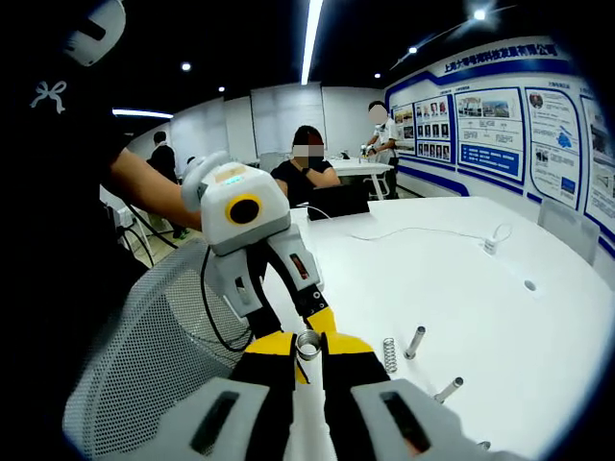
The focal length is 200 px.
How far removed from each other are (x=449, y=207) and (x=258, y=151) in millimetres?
4445

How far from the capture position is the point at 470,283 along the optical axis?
12.43 inches

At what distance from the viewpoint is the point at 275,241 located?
0.179 metres

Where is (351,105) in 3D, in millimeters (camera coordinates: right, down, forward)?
(940, -3142, 3976)

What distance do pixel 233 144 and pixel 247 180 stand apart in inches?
193.18

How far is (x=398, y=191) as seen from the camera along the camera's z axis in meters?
4.098

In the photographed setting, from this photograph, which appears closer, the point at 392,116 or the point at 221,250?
the point at 221,250

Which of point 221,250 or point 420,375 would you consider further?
point 420,375

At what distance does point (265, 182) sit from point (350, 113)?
4.960 metres

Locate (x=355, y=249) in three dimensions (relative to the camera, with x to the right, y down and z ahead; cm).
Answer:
(10.9, 2.8, 50.0)

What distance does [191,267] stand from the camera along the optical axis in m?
0.260

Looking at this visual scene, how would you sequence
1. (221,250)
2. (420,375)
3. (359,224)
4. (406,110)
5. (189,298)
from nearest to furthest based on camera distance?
1. (221,250)
2. (420,375)
3. (189,298)
4. (359,224)
5. (406,110)

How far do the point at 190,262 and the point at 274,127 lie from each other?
4676 mm

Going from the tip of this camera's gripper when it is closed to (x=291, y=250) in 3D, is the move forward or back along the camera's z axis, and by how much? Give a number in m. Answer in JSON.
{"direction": "forward", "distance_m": 0.050}

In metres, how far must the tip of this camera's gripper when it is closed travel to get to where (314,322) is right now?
0.021

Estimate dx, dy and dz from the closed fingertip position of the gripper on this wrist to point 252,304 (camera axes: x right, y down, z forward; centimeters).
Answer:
(-5.2, -0.7, 2.7)

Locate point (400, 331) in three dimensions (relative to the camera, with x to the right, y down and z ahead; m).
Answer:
(0.134, 0.141, 0.260)

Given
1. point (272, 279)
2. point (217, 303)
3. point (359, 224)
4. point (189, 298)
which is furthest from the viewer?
point (359, 224)

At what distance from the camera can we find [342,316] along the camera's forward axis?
30.7cm

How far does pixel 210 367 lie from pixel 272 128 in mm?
4791

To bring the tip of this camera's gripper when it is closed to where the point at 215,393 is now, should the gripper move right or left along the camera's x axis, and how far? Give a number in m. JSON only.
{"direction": "left", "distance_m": 0.034}

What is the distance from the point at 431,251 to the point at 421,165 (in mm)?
3507

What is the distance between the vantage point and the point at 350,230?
0.604 metres

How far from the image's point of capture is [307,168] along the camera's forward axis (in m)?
1.150

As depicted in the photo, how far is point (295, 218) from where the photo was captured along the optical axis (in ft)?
2.442

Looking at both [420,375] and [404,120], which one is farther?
[404,120]

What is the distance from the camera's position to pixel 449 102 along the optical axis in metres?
1.889
